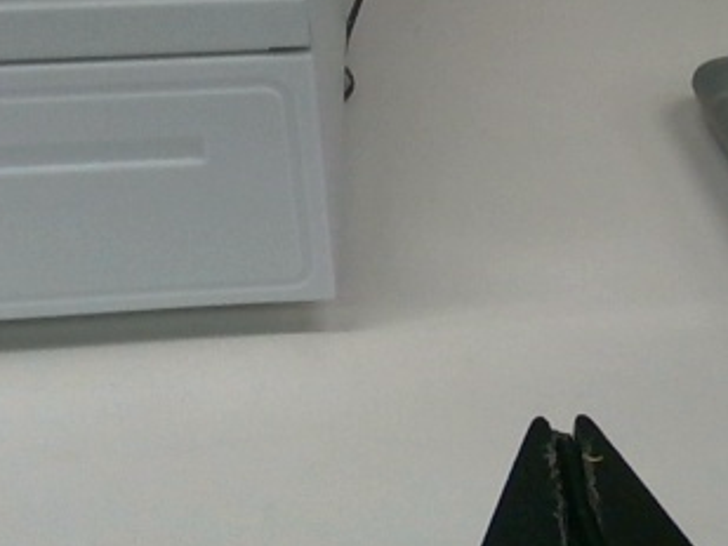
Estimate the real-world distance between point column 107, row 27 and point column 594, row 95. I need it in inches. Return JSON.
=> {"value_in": 10.9}
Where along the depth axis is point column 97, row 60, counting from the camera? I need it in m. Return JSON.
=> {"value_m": 0.258}
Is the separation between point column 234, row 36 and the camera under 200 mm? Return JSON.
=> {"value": false}
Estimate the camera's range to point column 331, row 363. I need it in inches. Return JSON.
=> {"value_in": 11.9}
